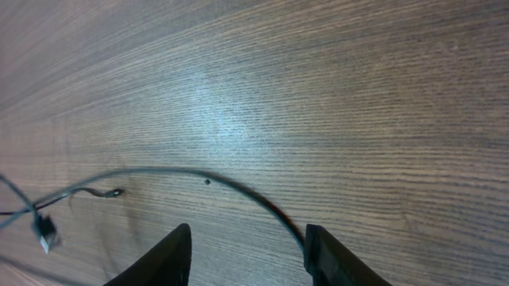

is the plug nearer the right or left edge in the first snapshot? left
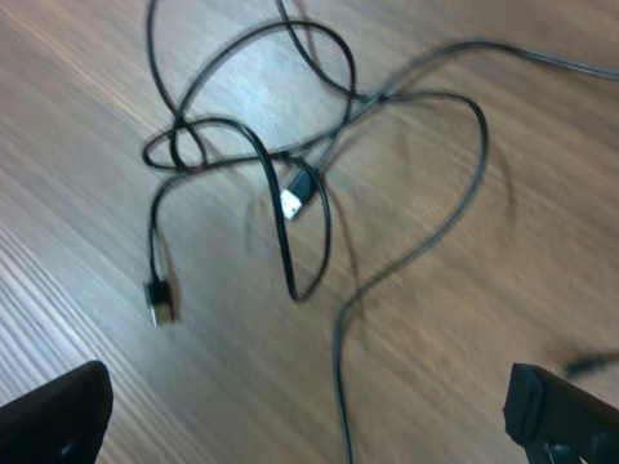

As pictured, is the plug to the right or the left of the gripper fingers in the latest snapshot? left
